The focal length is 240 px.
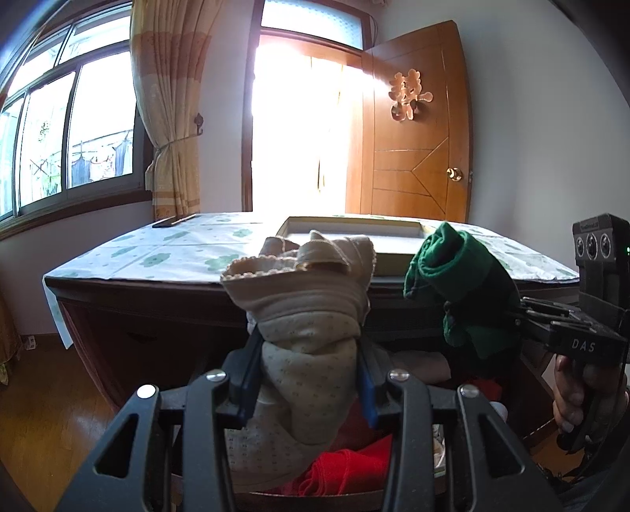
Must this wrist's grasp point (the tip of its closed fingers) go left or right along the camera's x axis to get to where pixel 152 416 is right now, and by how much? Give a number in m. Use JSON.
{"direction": "left", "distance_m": 0.055}

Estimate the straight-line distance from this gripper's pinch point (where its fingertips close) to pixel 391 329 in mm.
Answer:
179

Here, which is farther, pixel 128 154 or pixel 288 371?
pixel 128 154

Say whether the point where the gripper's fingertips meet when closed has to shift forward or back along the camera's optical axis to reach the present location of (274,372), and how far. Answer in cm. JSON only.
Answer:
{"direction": "back", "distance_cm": 2.9}

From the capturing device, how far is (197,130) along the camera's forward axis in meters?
1.04

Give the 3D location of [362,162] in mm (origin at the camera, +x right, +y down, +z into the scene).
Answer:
(372, -728, 1487)

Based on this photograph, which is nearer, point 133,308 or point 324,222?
point 133,308

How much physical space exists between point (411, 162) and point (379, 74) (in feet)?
2.29

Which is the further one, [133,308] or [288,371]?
[133,308]

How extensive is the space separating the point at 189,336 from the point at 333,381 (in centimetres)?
26.6

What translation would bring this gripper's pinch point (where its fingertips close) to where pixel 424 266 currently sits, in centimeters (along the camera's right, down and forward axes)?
(8.2, -3.6, 2.4)

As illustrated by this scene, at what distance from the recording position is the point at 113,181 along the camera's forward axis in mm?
949

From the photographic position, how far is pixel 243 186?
4.181ft

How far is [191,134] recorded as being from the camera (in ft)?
3.34

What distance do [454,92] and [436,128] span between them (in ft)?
0.80

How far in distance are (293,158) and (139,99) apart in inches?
83.34

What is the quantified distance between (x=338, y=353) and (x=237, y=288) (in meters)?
0.06

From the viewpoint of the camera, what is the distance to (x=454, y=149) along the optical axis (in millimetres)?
905

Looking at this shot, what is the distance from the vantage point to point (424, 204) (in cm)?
114.0

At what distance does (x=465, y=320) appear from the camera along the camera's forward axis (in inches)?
6.08

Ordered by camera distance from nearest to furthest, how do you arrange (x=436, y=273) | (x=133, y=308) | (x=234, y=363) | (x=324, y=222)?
(x=234, y=363), (x=436, y=273), (x=133, y=308), (x=324, y=222)

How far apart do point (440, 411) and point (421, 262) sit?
0.11 m

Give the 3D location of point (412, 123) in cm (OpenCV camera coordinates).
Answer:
(58.5, -81.6, 106.6)

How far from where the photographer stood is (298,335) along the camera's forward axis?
0.337 ft

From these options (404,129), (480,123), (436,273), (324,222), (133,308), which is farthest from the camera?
(404,129)

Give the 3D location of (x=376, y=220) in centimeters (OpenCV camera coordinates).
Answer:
(15.5, -11.1, 52.0)

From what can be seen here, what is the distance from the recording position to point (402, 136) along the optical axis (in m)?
1.15
